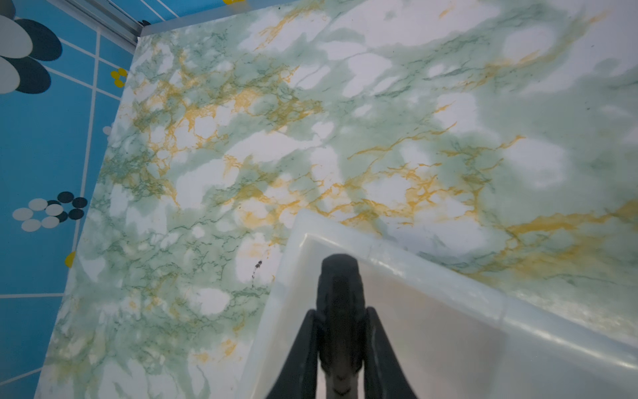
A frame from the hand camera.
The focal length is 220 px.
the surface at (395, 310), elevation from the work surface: 0.0 centimeters
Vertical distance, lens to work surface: 16.8 centimeters
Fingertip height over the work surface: 7.4 centimeters
